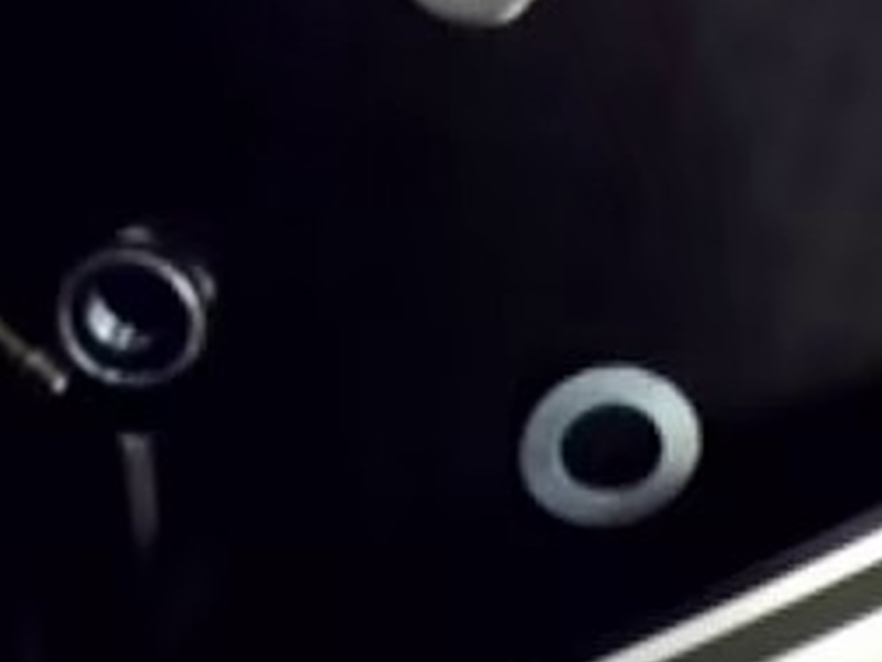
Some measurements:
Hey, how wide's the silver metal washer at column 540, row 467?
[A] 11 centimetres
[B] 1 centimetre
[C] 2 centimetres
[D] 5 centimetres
[C] 2 centimetres
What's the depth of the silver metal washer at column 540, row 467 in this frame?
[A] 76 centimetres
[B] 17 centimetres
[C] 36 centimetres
[B] 17 centimetres
